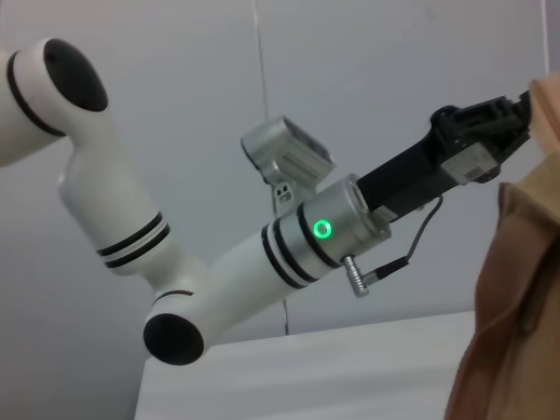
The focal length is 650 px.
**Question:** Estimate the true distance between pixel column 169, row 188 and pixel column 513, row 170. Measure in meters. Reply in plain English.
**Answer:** The segment joining pixel column 169, row 188 and pixel column 513, row 170 has a length of 0.493m.

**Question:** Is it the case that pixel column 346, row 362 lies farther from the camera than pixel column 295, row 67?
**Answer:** No

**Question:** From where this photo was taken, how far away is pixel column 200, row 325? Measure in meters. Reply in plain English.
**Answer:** The camera is separated from pixel column 200, row 325 by 0.543m.

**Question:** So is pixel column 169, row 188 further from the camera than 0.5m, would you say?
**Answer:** Yes

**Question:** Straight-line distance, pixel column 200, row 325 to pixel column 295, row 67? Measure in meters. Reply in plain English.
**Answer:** Pixel column 200, row 325 and pixel column 295, row 67 are 0.462m apart.

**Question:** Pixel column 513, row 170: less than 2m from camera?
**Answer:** Yes

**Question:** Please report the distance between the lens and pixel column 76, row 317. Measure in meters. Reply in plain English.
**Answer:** The distance between the camera and pixel column 76, row 317 comes out to 0.874m.

